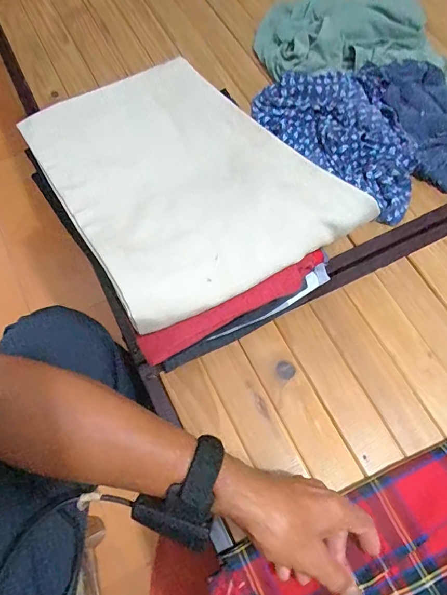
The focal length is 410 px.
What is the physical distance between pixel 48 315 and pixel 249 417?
9.28 inches

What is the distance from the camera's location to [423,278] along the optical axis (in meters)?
0.529

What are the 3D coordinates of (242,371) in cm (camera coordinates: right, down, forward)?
(2.2, 8.4, 46.9)

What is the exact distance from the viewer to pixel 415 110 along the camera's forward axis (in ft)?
1.986

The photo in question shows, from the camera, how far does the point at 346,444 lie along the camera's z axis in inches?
17.40

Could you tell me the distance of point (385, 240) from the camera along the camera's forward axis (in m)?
0.547

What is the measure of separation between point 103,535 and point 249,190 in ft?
2.166

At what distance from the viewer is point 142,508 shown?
14.03 inches

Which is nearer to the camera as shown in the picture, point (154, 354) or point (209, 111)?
point (154, 354)

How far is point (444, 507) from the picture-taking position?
0.402m

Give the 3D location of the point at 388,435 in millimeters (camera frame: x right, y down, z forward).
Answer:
(179, 151, 447)

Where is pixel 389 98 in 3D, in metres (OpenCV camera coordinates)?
(0.242, -0.291, 0.602)

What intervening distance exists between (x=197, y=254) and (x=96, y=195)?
132mm

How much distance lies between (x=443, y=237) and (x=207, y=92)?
36.1 centimetres

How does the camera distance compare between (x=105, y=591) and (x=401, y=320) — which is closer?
(x=401, y=320)

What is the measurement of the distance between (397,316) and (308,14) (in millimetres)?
530

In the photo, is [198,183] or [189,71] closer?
[198,183]

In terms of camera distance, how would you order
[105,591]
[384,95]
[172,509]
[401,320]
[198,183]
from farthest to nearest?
[105,591]
[384,95]
[401,320]
[198,183]
[172,509]

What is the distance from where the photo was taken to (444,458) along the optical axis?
42.2cm

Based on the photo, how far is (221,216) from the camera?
417 mm

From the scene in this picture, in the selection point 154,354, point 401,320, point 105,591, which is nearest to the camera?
point 154,354

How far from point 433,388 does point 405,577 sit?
0.193m

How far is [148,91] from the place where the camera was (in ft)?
1.671
